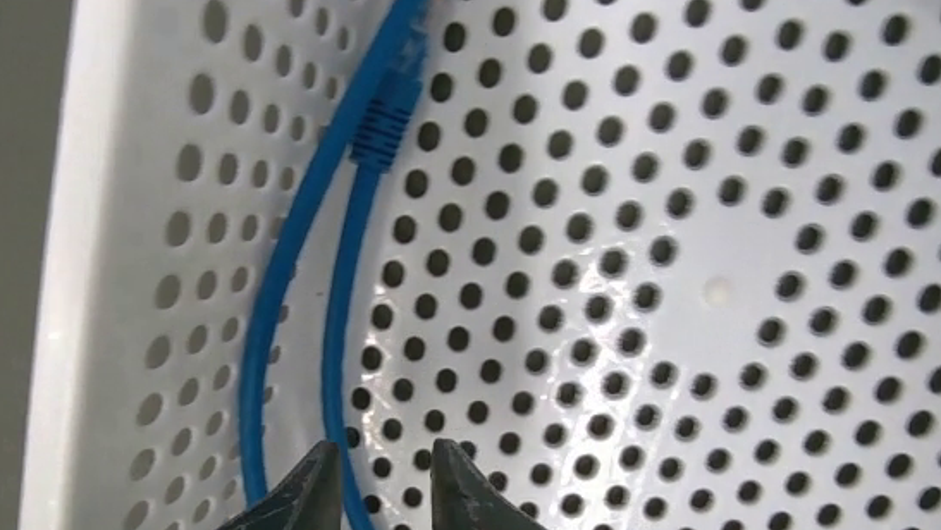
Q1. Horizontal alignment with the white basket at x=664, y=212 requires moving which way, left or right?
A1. right

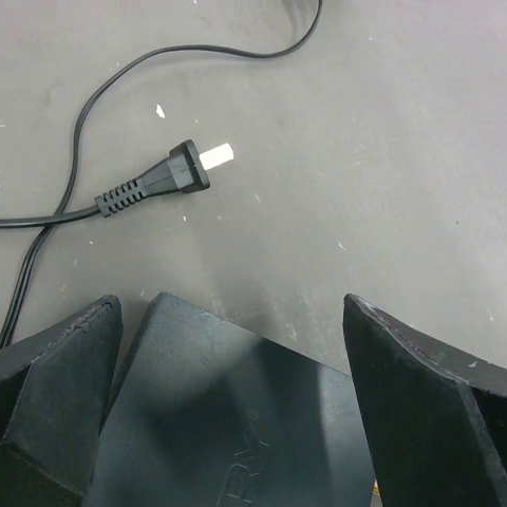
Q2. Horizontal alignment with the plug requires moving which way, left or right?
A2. left

